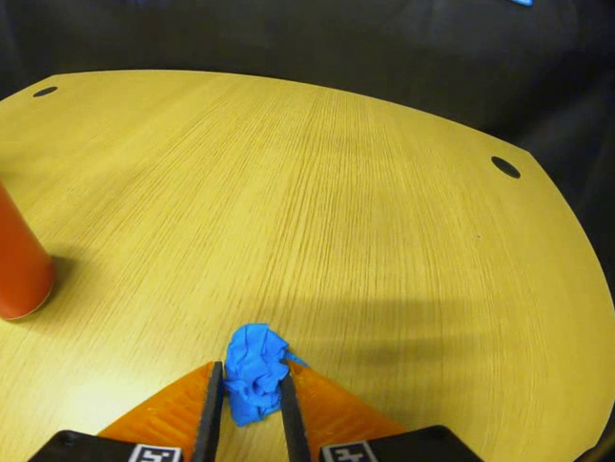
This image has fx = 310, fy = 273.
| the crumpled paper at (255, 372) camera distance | 12.4 cm |
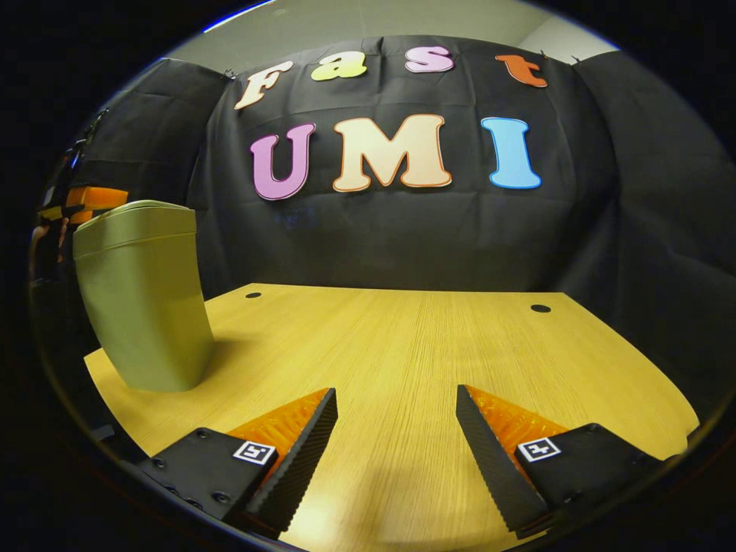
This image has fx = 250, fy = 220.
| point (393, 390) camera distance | 27.5 cm |
